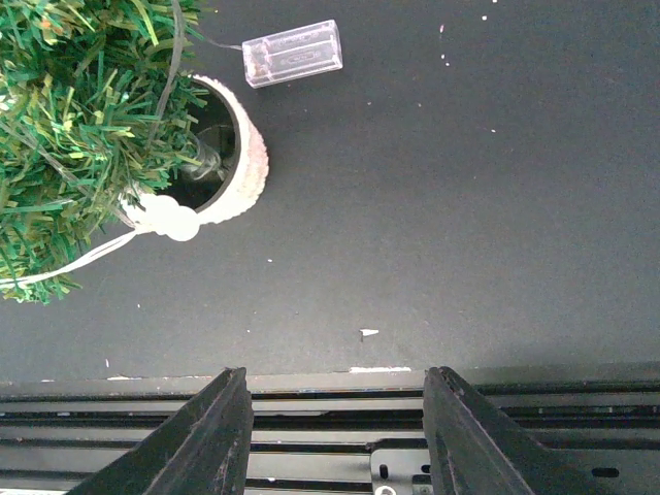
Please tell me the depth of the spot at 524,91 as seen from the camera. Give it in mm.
284 millimetres

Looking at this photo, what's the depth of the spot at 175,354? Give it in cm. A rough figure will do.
35 centimetres

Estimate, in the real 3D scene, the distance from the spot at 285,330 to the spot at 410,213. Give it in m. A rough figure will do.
0.13 metres

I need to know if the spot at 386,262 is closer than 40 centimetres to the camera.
yes

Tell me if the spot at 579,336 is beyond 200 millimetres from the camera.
yes

